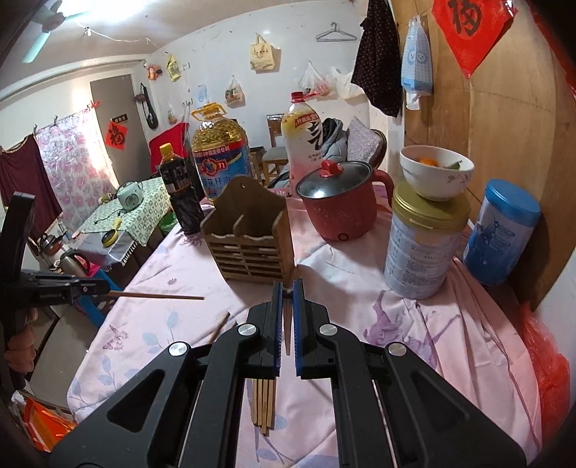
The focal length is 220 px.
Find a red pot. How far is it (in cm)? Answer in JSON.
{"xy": [338, 197], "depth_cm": 39.7}
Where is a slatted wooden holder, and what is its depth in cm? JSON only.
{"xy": [247, 234], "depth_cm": 38.3}
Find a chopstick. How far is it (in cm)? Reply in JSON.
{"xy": [154, 296], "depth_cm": 41.7}
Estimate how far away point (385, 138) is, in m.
0.953
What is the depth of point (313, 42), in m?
1.722
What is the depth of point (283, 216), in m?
0.360
